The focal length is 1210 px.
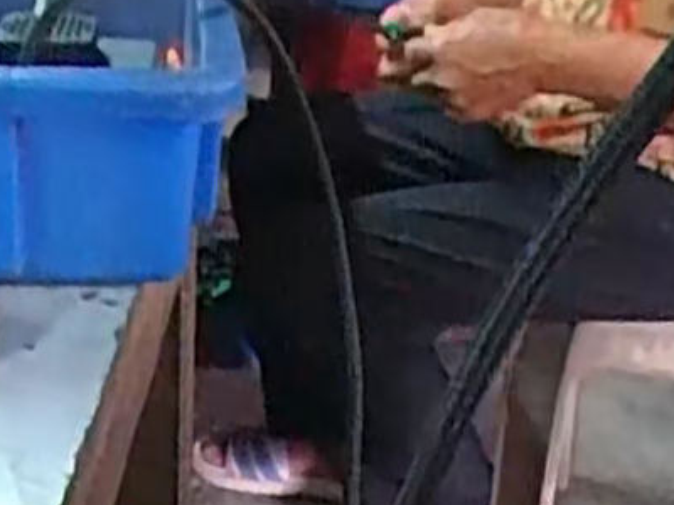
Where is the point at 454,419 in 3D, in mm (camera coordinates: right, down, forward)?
(106, 153, 1119)

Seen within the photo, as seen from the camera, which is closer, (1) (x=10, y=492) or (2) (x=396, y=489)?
(1) (x=10, y=492)

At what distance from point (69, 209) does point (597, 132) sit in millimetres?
727

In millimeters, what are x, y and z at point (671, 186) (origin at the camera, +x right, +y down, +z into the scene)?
(262, -53, 976)

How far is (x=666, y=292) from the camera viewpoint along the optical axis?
1.020 meters

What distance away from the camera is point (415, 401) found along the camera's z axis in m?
1.112

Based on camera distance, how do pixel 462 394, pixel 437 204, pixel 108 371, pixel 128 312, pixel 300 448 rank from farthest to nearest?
pixel 300 448 → pixel 462 394 → pixel 437 204 → pixel 128 312 → pixel 108 371

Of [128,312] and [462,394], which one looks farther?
[462,394]

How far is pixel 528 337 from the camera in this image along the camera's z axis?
105.6 centimetres

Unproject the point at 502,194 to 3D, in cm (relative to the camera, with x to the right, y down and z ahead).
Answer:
(13.5, -4.7, 99.9)

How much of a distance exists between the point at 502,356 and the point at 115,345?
73.2 centimetres

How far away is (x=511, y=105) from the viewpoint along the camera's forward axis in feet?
3.400

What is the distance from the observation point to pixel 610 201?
3.186 feet

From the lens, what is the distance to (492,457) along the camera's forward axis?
114.5cm

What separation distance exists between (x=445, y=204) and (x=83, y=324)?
0.628 meters

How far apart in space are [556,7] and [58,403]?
3.126 ft

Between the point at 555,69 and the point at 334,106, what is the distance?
0.294m

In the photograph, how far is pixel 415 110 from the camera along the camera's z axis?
1.220 m

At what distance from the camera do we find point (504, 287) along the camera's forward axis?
3.351 ft

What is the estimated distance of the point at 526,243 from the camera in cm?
98.7

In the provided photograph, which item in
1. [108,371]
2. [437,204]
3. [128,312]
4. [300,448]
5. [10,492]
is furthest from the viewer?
[300,448]

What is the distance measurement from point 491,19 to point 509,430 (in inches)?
14.70

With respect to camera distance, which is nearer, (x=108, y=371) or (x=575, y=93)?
(x=108, y=371)
